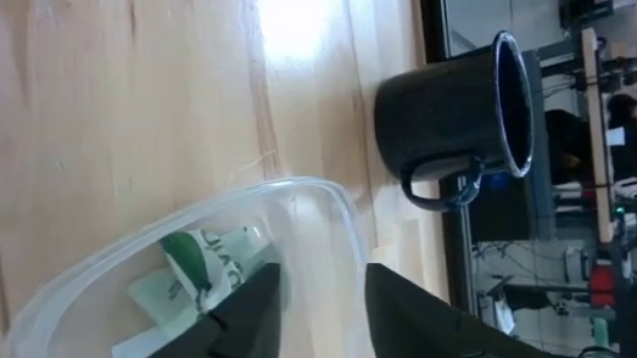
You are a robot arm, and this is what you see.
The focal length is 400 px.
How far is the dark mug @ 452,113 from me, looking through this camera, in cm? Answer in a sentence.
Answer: Measured from the camera, the dark mug @ 452,113 is 26 centimetres away.
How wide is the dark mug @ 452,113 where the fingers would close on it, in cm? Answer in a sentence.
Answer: A gripper closing on the dark mug @ 452,113 needs an opening of about 9 centimetres.
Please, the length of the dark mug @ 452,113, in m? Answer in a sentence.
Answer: Physically, the dark mug @ 452,113 is about 0.13 metres in length.
